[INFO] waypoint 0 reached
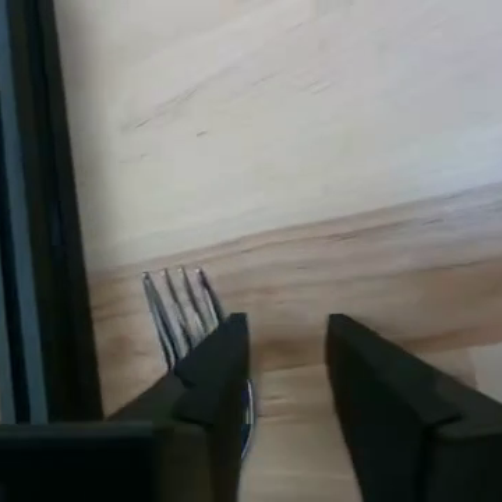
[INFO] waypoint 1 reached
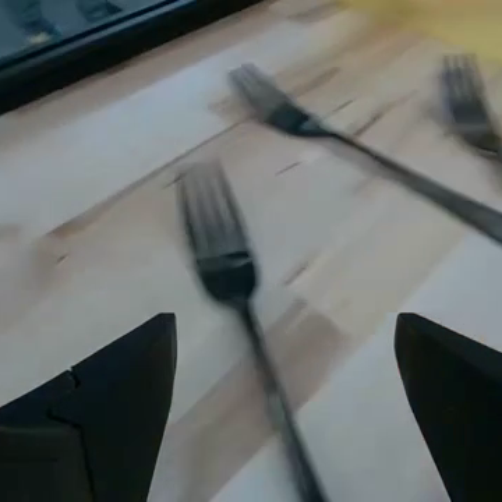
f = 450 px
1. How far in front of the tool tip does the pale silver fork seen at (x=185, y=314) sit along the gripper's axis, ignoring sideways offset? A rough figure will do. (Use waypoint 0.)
2 cm.
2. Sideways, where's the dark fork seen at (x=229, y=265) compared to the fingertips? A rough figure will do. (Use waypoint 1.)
2 cm left.
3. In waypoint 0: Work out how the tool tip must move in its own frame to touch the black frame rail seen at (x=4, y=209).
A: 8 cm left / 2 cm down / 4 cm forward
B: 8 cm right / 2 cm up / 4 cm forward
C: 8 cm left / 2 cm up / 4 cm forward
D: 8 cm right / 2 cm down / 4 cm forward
C
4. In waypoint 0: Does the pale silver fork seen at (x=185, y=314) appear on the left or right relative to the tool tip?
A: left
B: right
A
